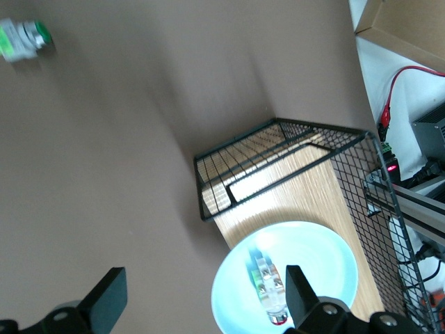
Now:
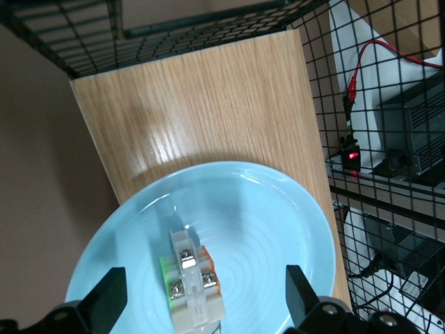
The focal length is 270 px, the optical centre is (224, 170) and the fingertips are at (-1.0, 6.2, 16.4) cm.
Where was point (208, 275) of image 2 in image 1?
[277, 281]
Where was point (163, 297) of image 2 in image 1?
[256, 292]
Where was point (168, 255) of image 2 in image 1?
[255, 269]
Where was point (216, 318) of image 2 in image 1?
[283, 302]
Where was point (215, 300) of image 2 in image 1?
[282, 294]
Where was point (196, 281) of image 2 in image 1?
[271, 285]
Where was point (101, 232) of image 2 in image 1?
[223, 264]
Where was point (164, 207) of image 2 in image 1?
[251, 247]
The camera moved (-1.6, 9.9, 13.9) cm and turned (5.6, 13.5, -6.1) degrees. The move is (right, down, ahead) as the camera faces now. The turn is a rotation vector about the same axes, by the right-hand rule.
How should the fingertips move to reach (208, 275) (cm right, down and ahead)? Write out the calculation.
Match in image 1: (277, 281)
Lens distortion: small, but the parallax is too slight for a reliable depth
Depth by eye ≈ 15.9 cm
Right of the camera = (x - centre x) * depth / focal length = (208 - 224) * 15.9 / 270 = -0.9 cm
Down from the camera = (y - centre y) * depth / focal length = (275 - 170) * 15.9 / 270 = 6.2 cm
Offset = (right, down, depth) - fingertips = (-0.9, 6.2, 15.9) - (-1.0, 6.2, 16.4) = (0.1, 0.0, -0.5) cm
Between the fingers? yes
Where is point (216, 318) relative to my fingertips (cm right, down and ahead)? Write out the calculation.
Match in image 1: (283, 302)
Lens distortion: small, but the parallax is too slight for a reliable depth
Depth by eye ≈ 16.0 cm
Right of the camera = (x - centre x) * depth / focal length = (216 - 224) * 16.0 / 270 = -0.5 cm
Down from the camera = (y - centre y) * depth / focal length = (318 - 170) * 16.0 / 270 = 8.8 cm
Offset = (right, down, depth) - fingertips = (-0.5, 8.8, 16.0) - (-1.0, 6.2, 16.4) = (0.5, 2.6, -0.4) cm
Between the fingers? no
